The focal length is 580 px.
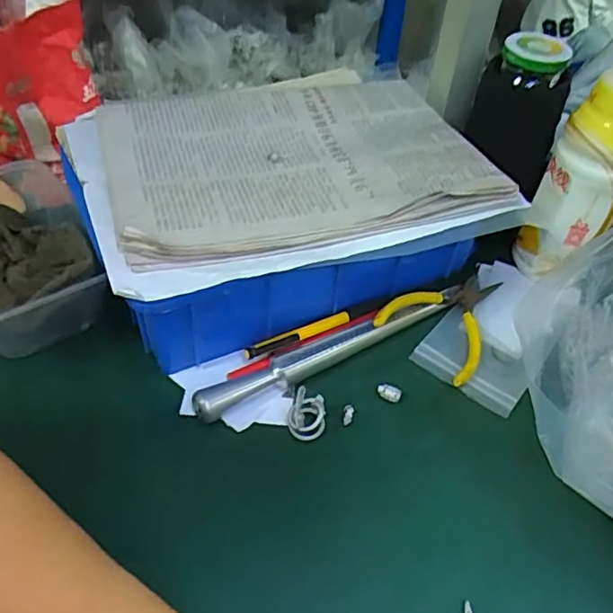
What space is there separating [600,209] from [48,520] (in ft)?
1.34

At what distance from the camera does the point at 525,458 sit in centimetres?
38.5

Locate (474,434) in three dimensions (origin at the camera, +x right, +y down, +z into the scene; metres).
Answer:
(0.114, 0.087, 0.396)

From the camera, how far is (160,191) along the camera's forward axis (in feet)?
1.30

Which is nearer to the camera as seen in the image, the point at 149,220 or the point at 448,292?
the point at 149,220

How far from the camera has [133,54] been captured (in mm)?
2107

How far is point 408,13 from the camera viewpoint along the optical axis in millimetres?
1738

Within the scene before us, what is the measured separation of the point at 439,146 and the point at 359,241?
0.12m

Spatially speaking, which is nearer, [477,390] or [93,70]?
[477,390]

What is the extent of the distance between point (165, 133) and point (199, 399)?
0.20m

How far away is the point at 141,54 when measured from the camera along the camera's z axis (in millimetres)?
2100

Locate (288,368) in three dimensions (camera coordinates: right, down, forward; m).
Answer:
(-0.012, 0.043, 0.400)

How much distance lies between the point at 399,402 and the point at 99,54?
2.15 m

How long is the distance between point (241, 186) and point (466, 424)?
228 mm

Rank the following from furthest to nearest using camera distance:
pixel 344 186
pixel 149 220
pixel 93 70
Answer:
pixel 93 70, pixel 344 186, pixel 149 220

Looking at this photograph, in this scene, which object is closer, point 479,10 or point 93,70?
point 479,10

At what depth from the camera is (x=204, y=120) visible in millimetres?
455

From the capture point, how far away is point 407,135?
1.499 feet

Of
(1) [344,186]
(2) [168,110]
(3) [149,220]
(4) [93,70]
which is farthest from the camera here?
(4) [93,70]

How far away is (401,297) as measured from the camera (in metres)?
0.44

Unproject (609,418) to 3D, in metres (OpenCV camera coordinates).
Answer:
(0.190, 0.070, 0.363)

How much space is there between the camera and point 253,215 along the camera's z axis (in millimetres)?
386

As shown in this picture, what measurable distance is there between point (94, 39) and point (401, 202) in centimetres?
214.6
